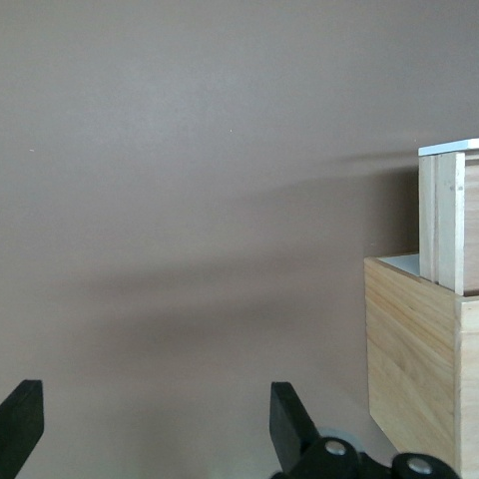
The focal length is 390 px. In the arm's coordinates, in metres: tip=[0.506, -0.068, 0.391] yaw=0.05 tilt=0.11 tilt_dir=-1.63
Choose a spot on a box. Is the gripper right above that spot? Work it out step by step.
Box: pixel (460, 170)
Where the gripper would land: (178, 231)
Offset right in the picture ≈ 0.275 m
Offset up in the picture ≈ 0.083 m
Picture right, in the arm's axes = (cos(yaw), sin(yaw)) = (cos(0.05), sin(0.05)) = (0.999, 0.050)
Picture up, in the arm's axes = (-sin(yaw), cos(yaw)) = (-0.050, 0.999)
Move = offset right · picture right + offset up · picture up = 0.275 · (0.999, 0.050) + 0.083 · (-0.050, 0.999) = (0.271, 0.097) m
Goal = tip + move = (0.506, -0.068) + (0.271, 0.097) = (0.777, 0.029) m
Distance to move = √(0.271² + 0.097²) = 0.288 m
Lined up (within 0.02 m)? 0.288 ≥ 0.02, so no
